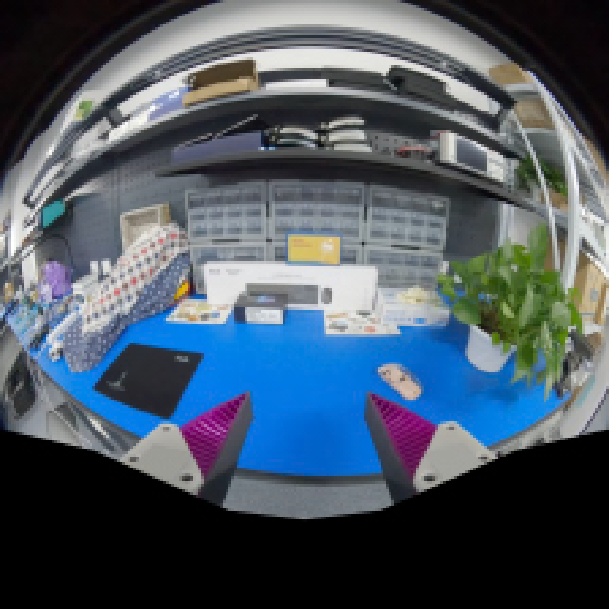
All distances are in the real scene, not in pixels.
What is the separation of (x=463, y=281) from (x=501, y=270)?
0.745 feet

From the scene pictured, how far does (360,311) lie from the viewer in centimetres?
73.0

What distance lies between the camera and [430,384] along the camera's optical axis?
438mm

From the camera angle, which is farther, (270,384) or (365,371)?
(365,371)

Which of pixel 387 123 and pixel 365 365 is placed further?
pixel 387 123

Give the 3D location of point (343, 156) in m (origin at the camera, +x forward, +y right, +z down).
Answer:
(0.466, 0.089, -0.338)

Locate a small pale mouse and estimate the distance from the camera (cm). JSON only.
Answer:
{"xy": [401, 381], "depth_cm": 43.6}

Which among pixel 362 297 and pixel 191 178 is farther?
pixel 191 178

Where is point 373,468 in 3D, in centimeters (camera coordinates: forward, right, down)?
(28.3, 10.4, 24.9)

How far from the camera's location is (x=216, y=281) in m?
0.72

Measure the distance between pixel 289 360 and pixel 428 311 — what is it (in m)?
0.42

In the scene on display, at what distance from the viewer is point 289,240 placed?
2.132ft

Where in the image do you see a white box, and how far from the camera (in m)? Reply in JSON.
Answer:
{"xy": [273, 289], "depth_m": 0.718}

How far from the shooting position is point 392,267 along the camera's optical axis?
73.2 centimetres

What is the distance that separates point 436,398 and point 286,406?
300mm

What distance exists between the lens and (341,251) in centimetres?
71.9

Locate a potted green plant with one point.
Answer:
(517, 300)

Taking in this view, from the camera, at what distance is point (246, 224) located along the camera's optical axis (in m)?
0.70

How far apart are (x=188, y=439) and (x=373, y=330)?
598mm

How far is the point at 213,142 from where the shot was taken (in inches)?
20.36
